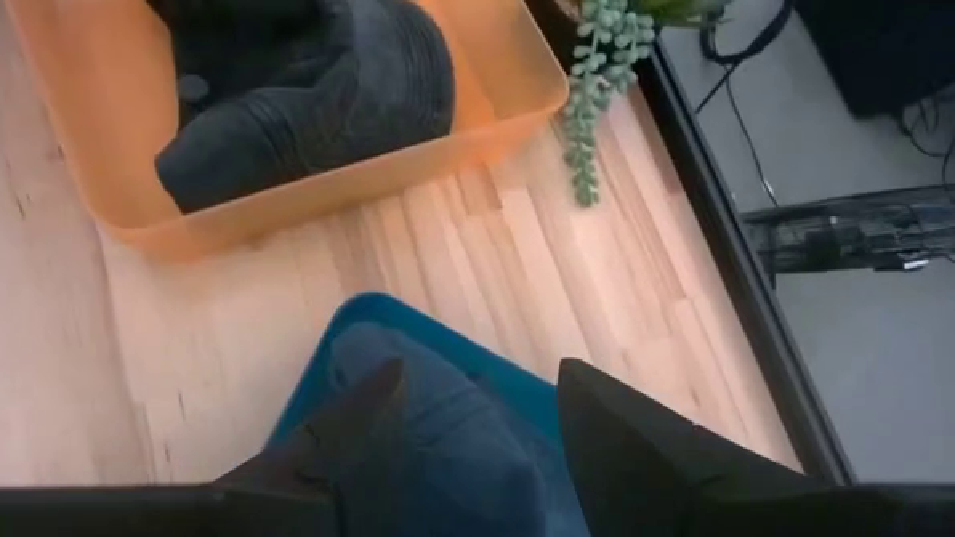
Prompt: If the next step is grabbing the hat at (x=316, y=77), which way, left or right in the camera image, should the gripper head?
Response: left

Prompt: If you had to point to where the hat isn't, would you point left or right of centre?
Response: right

